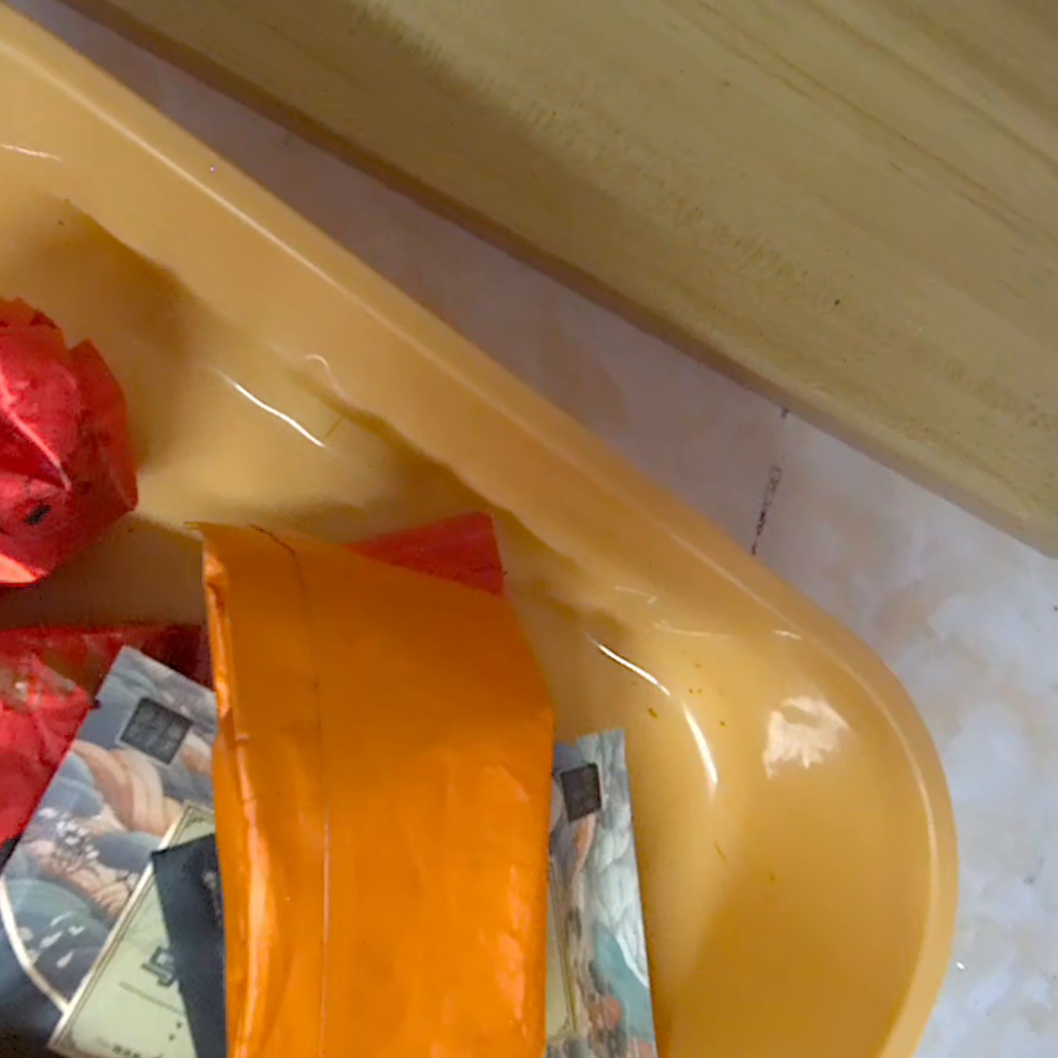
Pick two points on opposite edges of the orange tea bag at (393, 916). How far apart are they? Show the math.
Physical size ≈ 5.6 cm
Edges: (227, 923), (545, 911)
Size in the image = √((545 − 227)² + (923 − 911)²) = 318 px
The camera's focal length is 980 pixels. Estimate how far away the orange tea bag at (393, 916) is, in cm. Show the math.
Distance from the camera = focal length × physical size / size in the image = 980 × 5.6 / 318 = 17.3 cm
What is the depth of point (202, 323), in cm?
19.4
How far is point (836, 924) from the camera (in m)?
0.194
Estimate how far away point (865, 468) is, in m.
0.241
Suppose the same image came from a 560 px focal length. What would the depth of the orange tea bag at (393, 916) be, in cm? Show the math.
Distance from the camera = focal length × physical size / size in the image = 560 × 5.6 / 318 = 9.9 cm
